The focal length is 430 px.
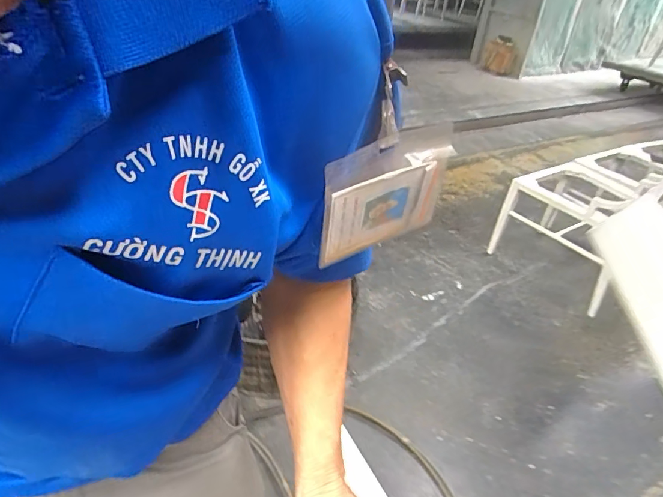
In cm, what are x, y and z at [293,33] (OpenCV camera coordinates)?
(-1.7, -9.6, 19.1)

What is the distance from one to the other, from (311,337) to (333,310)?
33 millimetres

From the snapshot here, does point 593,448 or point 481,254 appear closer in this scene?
point 593,448

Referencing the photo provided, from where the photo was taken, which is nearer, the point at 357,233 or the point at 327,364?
the point at 357,233

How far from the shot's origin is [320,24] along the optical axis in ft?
0.656

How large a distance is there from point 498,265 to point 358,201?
79.19 inches

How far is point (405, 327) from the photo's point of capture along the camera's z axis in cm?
169.1

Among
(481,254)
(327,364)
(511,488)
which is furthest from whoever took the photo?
(481,254)

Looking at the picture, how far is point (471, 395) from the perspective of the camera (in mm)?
1456

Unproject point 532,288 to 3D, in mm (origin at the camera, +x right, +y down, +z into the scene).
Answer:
(950, 188, 2019)

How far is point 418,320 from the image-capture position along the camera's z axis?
5.663ft

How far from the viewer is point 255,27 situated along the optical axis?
0.585 ft

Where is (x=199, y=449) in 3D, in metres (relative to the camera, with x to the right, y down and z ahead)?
(-0.139, 0.212, 0.451)

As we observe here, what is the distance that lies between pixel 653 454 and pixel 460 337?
680 millimetres

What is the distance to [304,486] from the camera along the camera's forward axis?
0.378 metres

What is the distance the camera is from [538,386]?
60.04 inches

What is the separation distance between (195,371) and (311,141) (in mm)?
243

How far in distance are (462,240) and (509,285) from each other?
344 mm

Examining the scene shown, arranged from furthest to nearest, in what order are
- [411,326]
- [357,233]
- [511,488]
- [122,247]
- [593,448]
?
1. [411,326]
2. [593,448]
3. [511,488]
4. [357,233]
5. [122,247]

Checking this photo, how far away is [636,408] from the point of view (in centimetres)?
150.0

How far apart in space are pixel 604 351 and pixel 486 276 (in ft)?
1.814

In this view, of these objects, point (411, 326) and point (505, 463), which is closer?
point (505, 463)

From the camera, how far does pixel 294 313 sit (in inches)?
15.84
